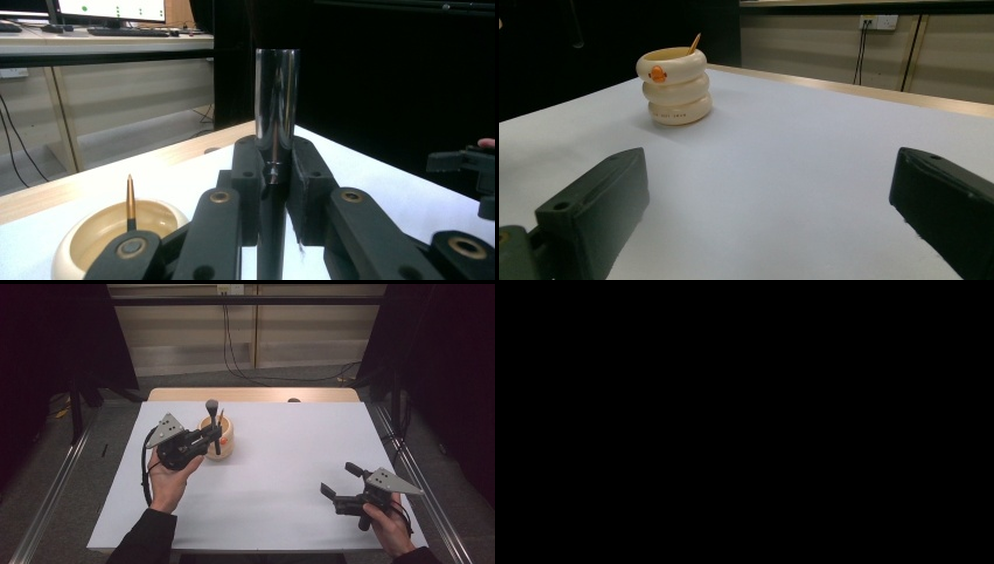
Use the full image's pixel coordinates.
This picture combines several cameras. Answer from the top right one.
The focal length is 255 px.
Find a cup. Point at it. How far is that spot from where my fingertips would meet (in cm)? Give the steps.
Where the fingertips would meet: at (766, 154), depth ~ 11.2 cm
Cup: at (674, 88), depth ~ 35.3 cm
Forward = object depth - fingertip depth = 35.3 - 11.2 = 24.1 cm
Right of the fingertips ~ -10.8 cm
Down from the fingertips ~ -7.8 cm
Total distance = sqrt(forward**2 + right**2 + down**2) = sqrt(24.1**2 + (-10.8)**2 + (-7.8)**2) = 27.5 cm
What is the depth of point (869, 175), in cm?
26.2
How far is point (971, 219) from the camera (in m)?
0.062
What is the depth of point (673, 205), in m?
0.249
